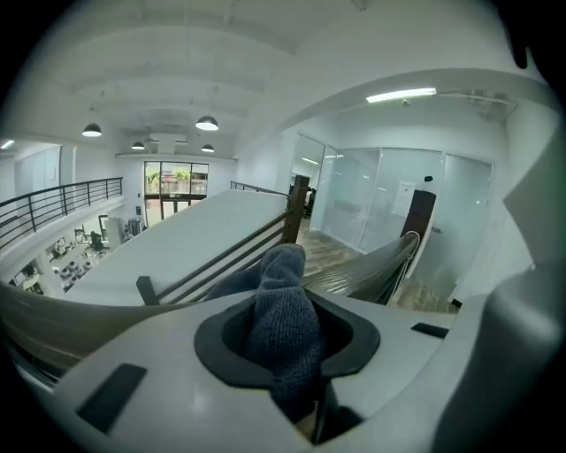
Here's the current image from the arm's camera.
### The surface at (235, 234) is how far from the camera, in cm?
The camera is 163.4 cm from the surface at (235, 234).

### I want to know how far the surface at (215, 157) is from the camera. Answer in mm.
Roughly 5951 mm from the viewpoint.

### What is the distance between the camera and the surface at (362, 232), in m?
Around 2.884 m.

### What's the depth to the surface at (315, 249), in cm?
Maybe 264.2 cm.

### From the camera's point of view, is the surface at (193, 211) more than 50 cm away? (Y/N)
Y

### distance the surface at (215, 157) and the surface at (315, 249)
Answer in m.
6.582 m or so.

